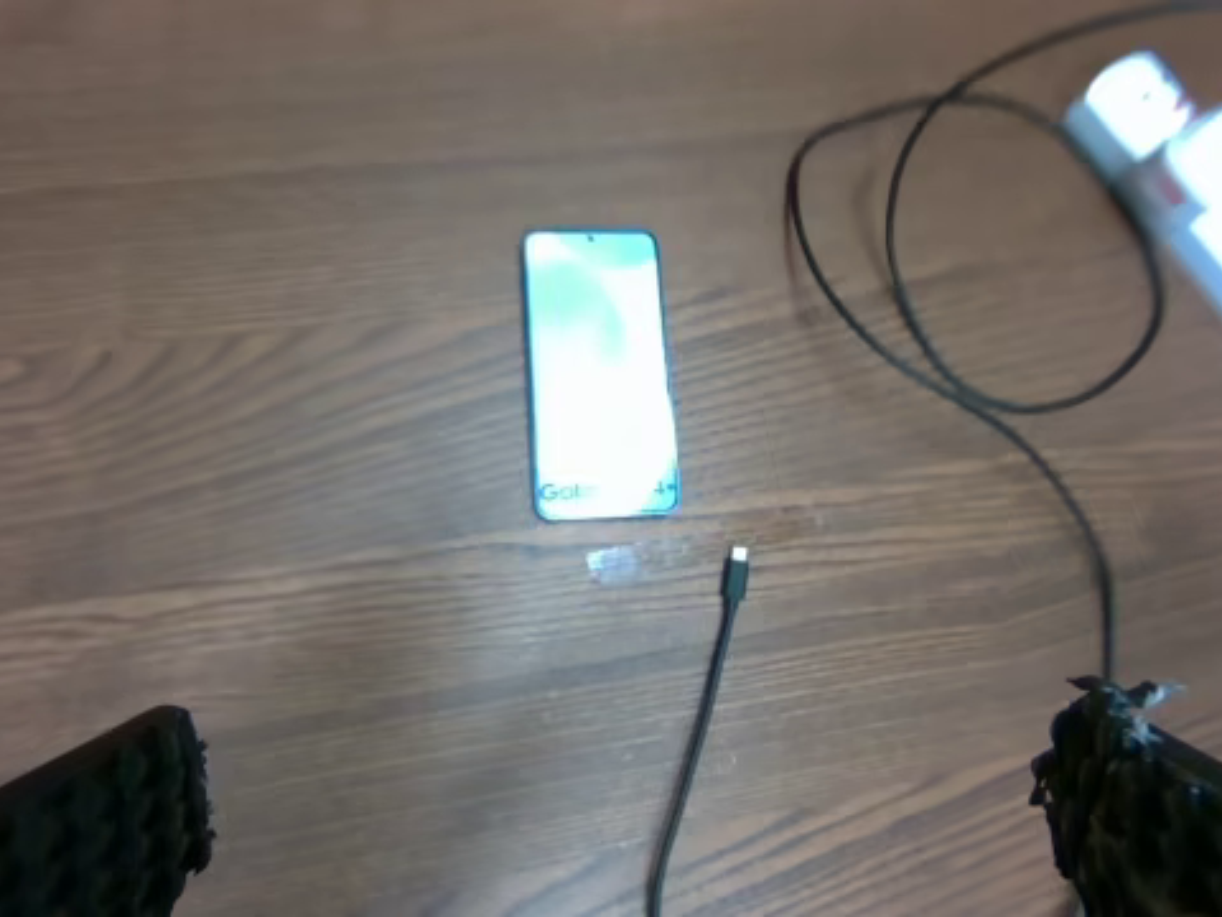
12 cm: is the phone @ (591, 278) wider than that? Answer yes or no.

no

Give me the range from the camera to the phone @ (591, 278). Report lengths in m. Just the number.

0.452

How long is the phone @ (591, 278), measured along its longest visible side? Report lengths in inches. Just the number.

6.3

